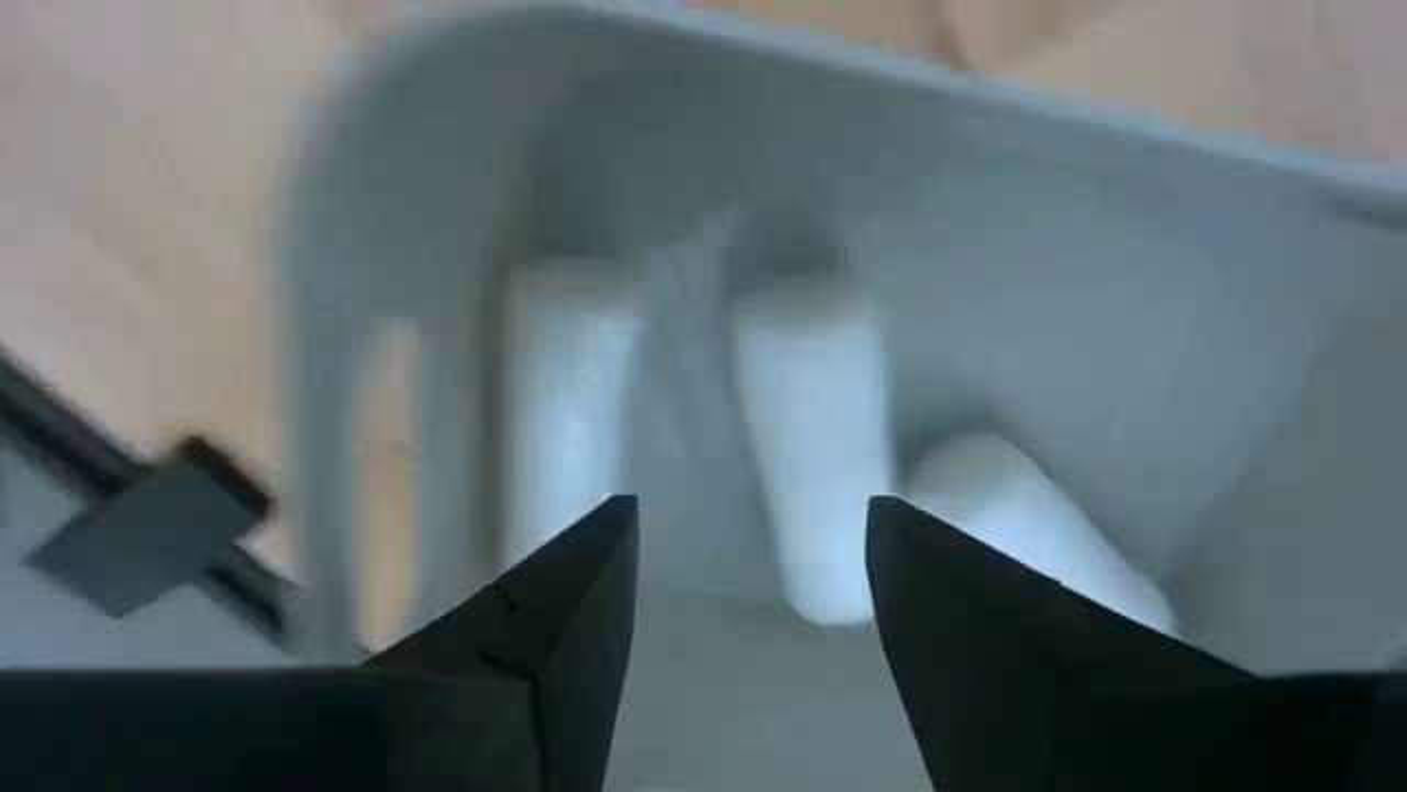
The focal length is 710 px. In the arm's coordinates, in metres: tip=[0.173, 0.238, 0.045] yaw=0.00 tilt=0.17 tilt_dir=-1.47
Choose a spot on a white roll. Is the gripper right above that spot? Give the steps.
White roll: at (807, 348)
Where the gripper would land: (742, 368)
Error right in the image ≈ 0.013 m
Error up in the image ≈ 0.006 m
Image right, in the arm's axes = (cos(yaw), sin(yaw)) = (cos(0.00), sin(0.00)) = (1.000, 0.000)
Image up, in the arm's axes = (-sin(yaw), cos(yaw)) = (0.000, 1.000)
Move = error right × image right + error up × image up = 0.013 × (1.000, 0.000) + 0.006 × (0.000, 1.000) = (0.013, 0.006) m
New position = tip + move = (0.173, 0.238) + (0.013, 0.006) = (0.186, 0.244) m
Distance to move = √(0.013² + 0.006²) = 0.014 m
Lined up (within 0.02 m)? 0.014 < 0.02, so yes
